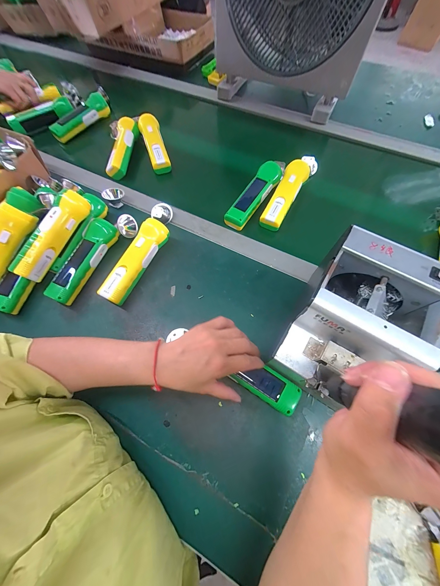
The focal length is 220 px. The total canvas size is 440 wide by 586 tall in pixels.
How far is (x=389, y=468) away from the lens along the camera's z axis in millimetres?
124

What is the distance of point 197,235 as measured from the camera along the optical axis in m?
0.436

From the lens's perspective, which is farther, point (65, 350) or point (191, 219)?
point (191, 219)

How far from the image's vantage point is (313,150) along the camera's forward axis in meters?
0.640

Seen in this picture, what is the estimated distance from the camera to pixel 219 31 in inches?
23.39

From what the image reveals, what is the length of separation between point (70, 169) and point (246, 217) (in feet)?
1.484

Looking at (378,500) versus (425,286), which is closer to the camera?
(425,286)

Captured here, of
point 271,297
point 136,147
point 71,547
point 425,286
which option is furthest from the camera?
point 136,147

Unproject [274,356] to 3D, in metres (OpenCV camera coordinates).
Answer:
(0.066, 0.077, 0.264)

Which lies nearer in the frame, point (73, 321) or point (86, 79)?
point (73, 321)

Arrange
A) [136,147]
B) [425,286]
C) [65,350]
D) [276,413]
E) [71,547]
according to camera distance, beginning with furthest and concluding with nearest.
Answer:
1. [136,147]
2. [276,413]
3. [65,350]
4. [425,286]
5. [71,547]

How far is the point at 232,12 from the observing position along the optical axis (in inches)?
20.20

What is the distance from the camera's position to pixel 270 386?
29.4 centimetres

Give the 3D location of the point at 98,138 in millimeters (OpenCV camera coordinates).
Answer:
(-340, -435, 609)

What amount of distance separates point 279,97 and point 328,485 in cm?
82.9

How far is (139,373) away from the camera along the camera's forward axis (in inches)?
9.81

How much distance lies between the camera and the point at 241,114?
60.1 cm

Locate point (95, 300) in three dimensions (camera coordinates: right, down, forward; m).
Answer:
(-0.224, 0.014, 0.389)

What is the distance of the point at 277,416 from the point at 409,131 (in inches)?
29.93

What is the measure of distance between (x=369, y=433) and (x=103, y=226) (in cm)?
45.7

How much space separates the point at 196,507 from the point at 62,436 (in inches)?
7.37

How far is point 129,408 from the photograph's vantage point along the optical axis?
31.8 cm

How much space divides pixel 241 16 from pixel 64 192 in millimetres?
599
